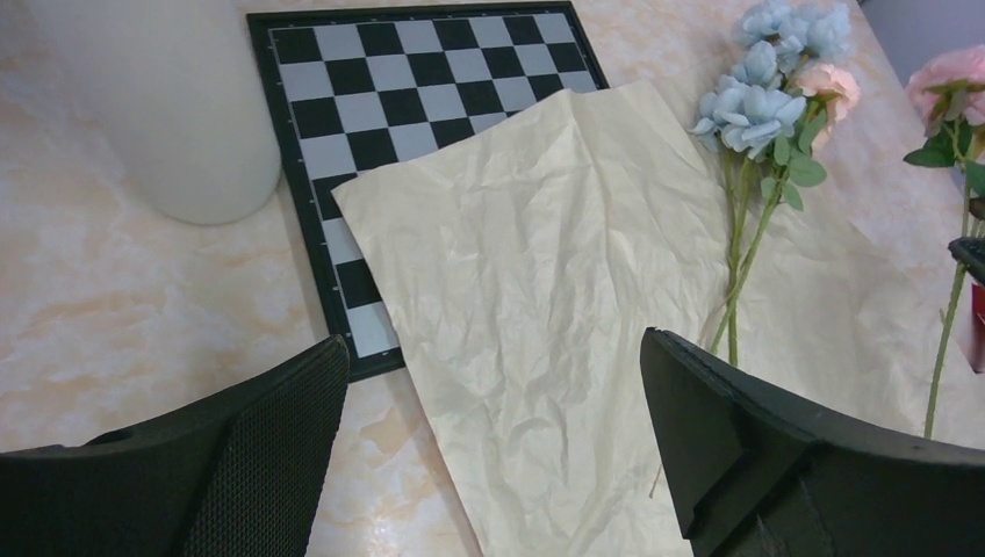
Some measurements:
Tell me whether the white vase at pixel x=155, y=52 is left or right of the end effector.

left

Estimate depth: the chessboard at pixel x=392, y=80. In metres, please.

0.432

Find the left/right offset of the chessboard relative to the tips of the gripper. In metres, please. Use signs: + is right.

-0.095

Tell me which way, left or right, the TCP should go for the cream sheet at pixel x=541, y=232.

right

